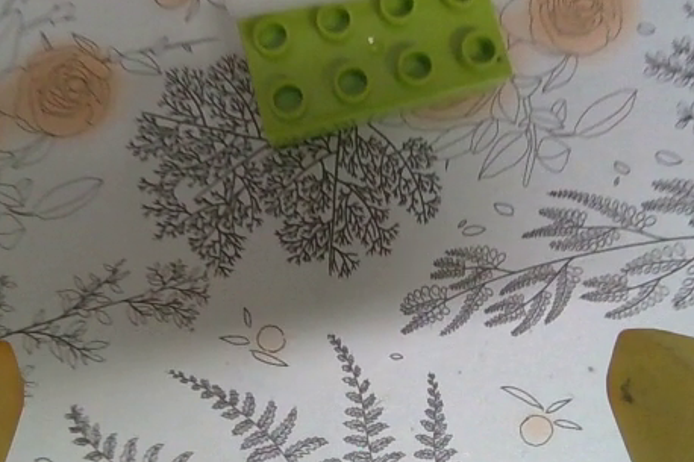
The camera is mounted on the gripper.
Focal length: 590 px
Question: To have my jaws aim straight at the lime-green brick at 332,65, which way in my camera view: up or down? Reply in plain English.
Answer: For the jaws to point directly at the lime-green brick at 332,65, the camera frame direction is up.

Question: what sideways move puts the gripper in line with the lime-green brick at 332,65? Reply in plain English.
Answer: The side-to-side move that centers the gripper on the lime-green brick at 332,65 is 0.5cm right.

Question: Tell me the distance from the camera to the lime-green brick at 332,65. Reply in plain English.
Answer: The camera sees the lime-green brick at 332,65 at a depth of 14.6cm.

